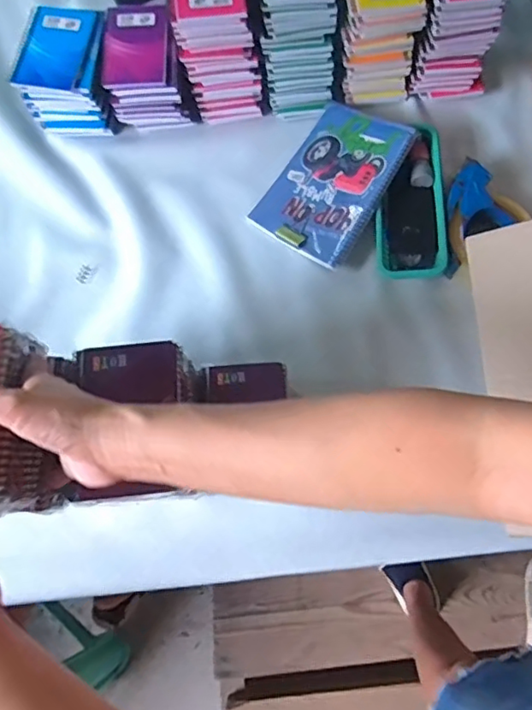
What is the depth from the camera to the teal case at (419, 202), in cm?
76.6
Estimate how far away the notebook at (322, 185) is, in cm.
77.7
